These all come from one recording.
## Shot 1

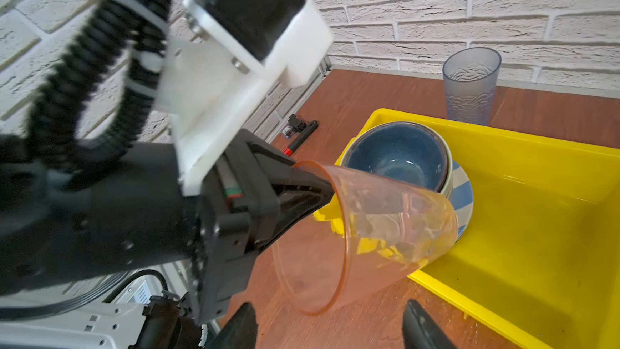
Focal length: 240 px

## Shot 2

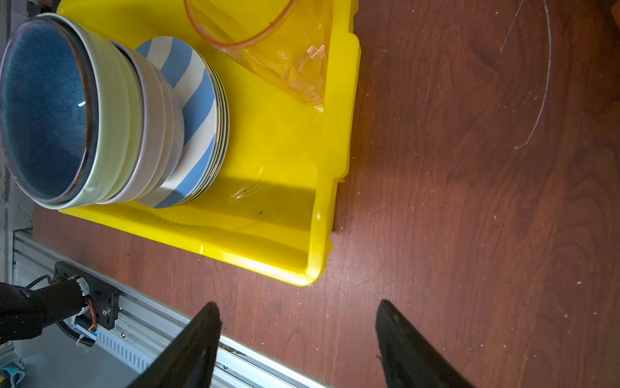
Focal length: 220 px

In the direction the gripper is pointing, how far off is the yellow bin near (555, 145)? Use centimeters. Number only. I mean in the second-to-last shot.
23.4
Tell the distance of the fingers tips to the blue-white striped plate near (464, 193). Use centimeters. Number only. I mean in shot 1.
35.2
